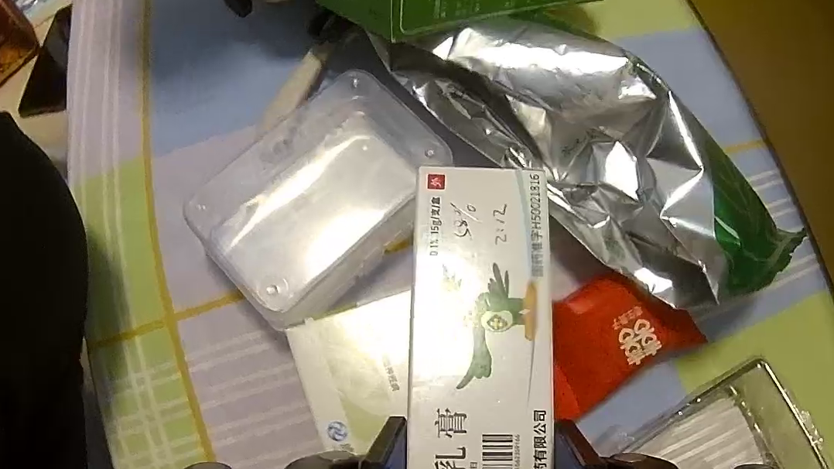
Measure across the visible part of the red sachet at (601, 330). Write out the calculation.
Actual span ~ 3.4 cm
Endpoints: (577, 290), (630, 377)
Apparent span = sqrt((630 - 577)**2 + (377 - 290)**2) = 102 px
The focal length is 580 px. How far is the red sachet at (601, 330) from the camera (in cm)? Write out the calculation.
Distance from the camera = focal length * actual span / apparent span = 580 * 3.4 / 102 = 19.3 cm
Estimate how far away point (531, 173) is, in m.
0.161
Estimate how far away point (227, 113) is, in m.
0.217
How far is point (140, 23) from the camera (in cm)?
22.9
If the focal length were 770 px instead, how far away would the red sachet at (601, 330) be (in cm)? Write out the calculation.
Distance from the camera = focal length * actual span / apparent span = 770 * 3.4 / 102 = 25.7 cm
